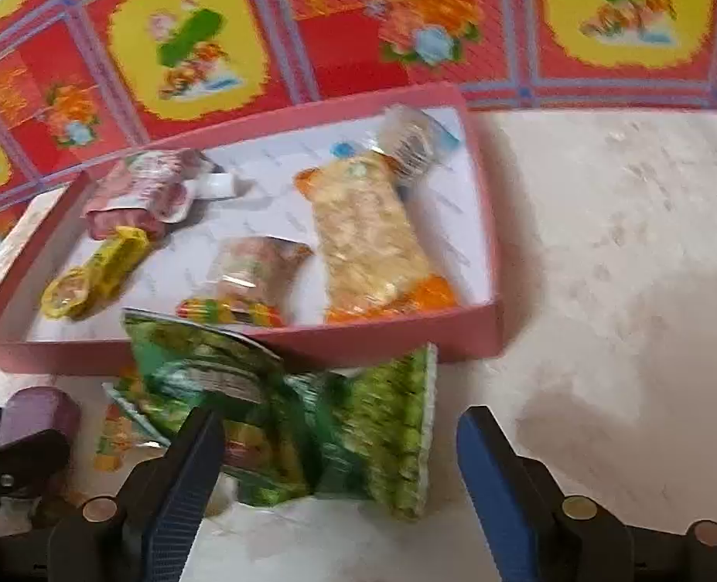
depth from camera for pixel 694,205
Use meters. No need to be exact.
0.19 m
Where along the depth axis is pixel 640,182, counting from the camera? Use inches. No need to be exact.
8 in
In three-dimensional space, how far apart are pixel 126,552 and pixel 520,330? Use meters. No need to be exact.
0.15 m
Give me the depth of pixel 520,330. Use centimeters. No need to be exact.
17 cm
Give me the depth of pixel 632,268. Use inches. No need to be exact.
7 in
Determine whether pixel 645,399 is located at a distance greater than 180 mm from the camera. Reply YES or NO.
NO
